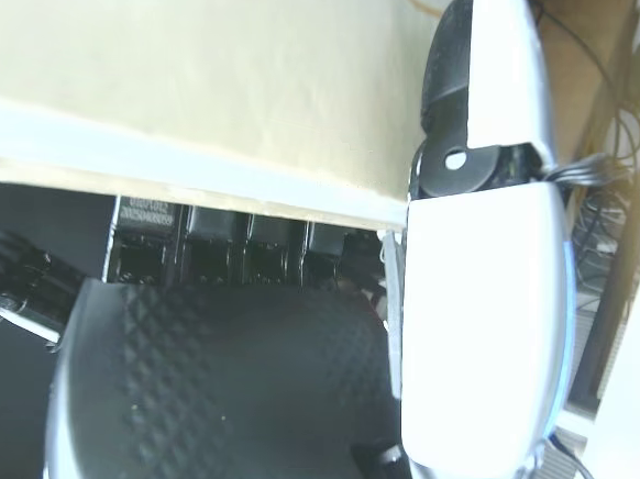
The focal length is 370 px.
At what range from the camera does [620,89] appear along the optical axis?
1.893 ft

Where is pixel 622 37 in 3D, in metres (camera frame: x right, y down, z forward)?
(0.486, -0.325, 0.581)

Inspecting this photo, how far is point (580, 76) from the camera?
0.567m

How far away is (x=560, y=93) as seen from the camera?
567 mm

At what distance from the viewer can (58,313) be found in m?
0.347

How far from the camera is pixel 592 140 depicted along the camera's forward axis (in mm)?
549

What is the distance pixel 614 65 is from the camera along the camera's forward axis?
1.860 ft

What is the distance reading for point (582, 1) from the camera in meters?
0.622

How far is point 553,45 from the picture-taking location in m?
0.600

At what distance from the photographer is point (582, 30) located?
0.595 meters
